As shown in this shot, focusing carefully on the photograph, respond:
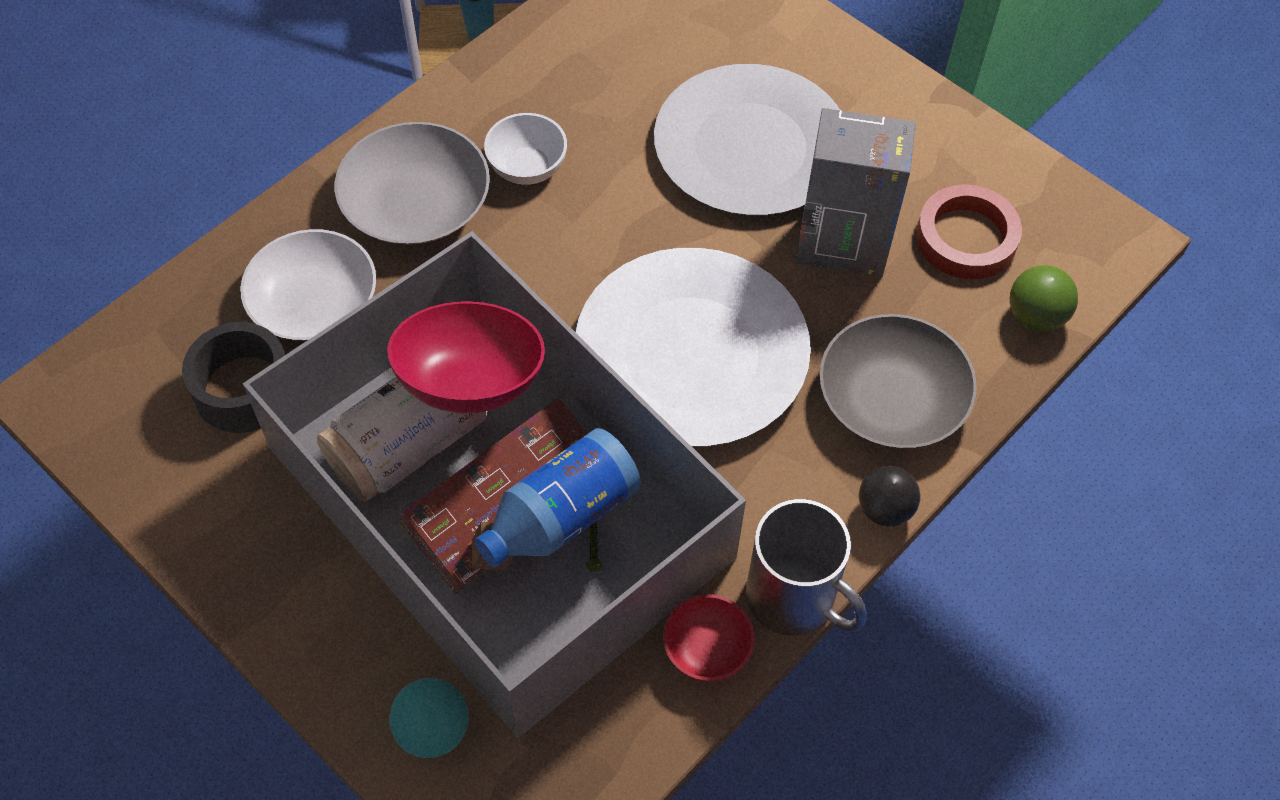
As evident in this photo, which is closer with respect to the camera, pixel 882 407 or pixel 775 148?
pixel 882 407

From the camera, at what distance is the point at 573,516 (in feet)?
4.18

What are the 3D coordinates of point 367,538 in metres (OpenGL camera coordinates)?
(-0.237, -0.120, -1.295)

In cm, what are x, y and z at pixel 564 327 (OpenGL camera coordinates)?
(-6.9, 6.6, -136.7)

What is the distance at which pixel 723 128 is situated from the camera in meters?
1.64

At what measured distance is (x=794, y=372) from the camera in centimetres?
146.5

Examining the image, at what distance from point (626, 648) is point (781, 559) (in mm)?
167

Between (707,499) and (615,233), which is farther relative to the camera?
(615,233)

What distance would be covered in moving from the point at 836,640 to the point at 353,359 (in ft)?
3.05

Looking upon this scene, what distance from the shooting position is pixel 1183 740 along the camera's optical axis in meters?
2.01

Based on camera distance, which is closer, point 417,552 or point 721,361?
point 417,552

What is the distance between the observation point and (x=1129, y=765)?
198.9cm

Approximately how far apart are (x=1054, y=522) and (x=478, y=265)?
1091 mm

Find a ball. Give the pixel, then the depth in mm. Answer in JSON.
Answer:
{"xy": [889, 496], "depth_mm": 1358}

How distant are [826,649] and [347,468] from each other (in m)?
0.94

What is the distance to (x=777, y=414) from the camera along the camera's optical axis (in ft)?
4.71

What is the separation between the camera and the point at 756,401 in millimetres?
1457

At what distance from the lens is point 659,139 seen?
1.61m
